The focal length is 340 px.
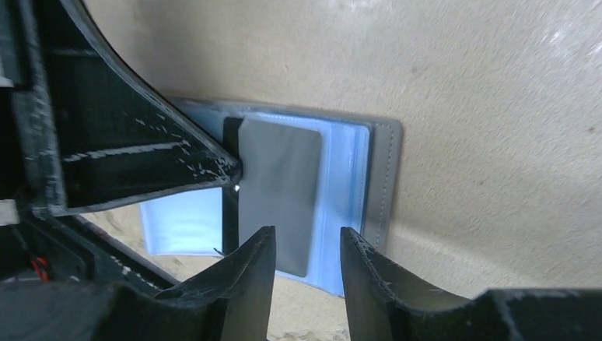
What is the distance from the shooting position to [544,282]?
0.471 feet

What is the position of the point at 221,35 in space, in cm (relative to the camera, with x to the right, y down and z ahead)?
(-4.1, -7.0, 17.8)

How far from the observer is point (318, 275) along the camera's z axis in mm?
190

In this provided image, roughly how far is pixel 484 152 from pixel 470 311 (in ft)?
0.406

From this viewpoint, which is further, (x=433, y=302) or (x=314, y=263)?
(x=314, y=263)

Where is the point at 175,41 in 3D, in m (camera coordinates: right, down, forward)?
(-0.070, -0.072, 0.192)

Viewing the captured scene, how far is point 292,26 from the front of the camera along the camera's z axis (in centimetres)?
15.9

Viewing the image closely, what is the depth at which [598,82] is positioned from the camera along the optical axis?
115 millimetres

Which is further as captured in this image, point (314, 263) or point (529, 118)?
point (314, 263)

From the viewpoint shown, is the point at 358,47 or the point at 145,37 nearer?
the point at 358,47

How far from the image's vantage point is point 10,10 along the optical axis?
0.109m

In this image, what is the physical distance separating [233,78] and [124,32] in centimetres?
8.2

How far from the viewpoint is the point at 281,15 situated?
0.160 metres

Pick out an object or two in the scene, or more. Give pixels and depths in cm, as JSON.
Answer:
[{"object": "grey credit card", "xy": [278, 189], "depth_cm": 18.2}, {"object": "grey cover", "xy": [381, 181], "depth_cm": 16.2}]

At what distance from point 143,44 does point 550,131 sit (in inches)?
8.38

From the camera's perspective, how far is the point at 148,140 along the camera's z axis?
154 mm

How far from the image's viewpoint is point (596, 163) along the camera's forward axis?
12.2 cm

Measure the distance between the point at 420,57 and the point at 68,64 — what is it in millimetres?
137
